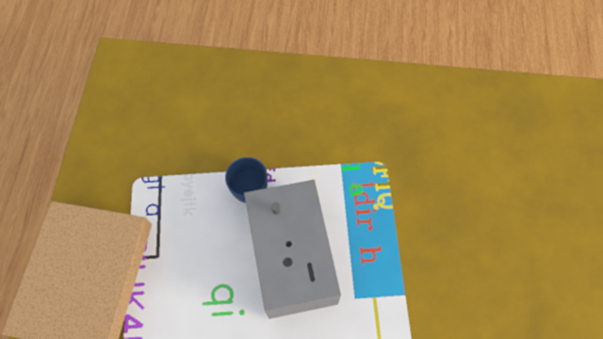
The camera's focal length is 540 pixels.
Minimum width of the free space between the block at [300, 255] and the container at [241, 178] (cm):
0.6
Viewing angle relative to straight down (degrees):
23
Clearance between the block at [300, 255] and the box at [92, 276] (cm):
10.2
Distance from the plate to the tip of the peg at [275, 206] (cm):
1.2
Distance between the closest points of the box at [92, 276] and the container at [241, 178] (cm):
8.6
